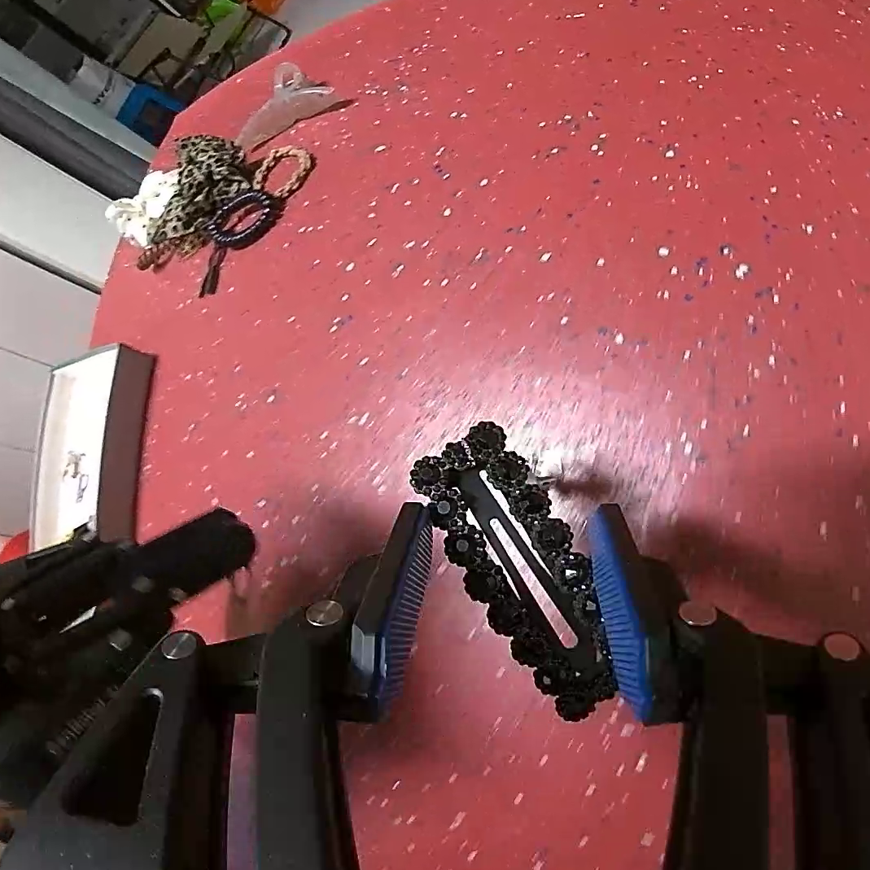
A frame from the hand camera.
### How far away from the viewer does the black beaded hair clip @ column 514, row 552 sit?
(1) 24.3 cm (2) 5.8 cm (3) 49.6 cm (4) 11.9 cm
4

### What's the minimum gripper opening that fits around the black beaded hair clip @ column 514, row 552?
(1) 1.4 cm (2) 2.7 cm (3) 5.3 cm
2

